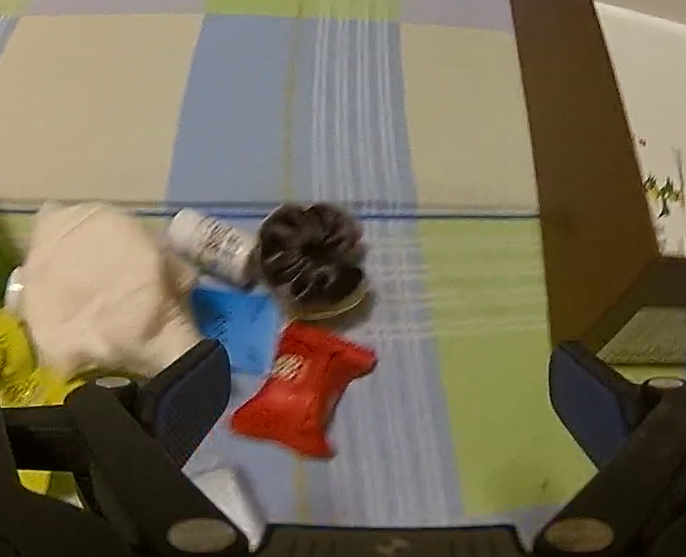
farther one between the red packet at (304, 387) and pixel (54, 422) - The red packet at (304, 387).
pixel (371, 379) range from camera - 33 centimetres.
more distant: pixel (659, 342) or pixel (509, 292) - Pixel (509, 292).
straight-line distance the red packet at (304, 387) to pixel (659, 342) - 18 centimetres.
